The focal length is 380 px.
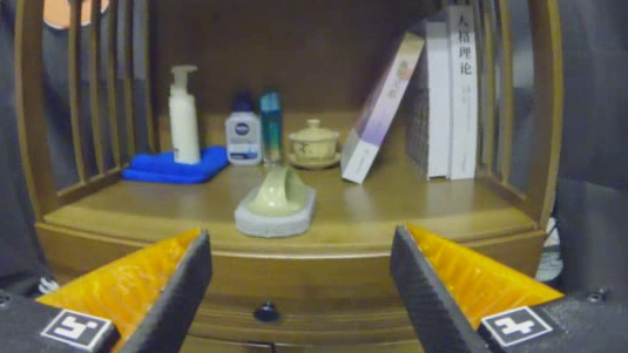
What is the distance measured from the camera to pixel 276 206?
1.204ft

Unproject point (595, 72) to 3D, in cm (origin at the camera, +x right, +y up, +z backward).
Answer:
(70.4, 23.3, -70.6)

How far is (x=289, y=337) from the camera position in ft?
1.221

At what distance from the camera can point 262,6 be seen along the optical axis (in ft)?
1.935

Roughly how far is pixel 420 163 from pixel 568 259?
70.8 centimetres

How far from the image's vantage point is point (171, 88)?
574 millimetres

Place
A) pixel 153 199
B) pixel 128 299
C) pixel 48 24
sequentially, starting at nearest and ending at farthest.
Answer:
pixel 128 299 < pixel 153 199 < pixel 48 24

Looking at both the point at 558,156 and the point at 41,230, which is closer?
the point at 558,156

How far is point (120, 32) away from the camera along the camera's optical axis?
0.536 meters

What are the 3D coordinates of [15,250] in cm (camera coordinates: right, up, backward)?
(-100.4, -39.0, -98.6)

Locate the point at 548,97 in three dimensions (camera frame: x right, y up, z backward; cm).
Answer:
(22.5, 7.0, -30.3)

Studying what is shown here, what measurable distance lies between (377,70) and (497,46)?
0.822ft

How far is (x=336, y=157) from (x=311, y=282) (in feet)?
1.021

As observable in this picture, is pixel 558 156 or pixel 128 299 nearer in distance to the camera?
pixel 128 299

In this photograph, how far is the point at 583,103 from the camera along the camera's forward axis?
30.22 inches

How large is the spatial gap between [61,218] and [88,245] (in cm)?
6.1

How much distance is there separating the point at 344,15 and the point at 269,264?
0.486 metres

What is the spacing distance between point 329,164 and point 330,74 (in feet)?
0.590

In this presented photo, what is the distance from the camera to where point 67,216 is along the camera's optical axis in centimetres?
38.4

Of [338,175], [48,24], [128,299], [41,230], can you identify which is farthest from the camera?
[48,24]

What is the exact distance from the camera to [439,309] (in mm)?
101

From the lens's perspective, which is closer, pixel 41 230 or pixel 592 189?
pixel 41 230

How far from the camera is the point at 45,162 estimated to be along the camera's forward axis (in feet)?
1.207
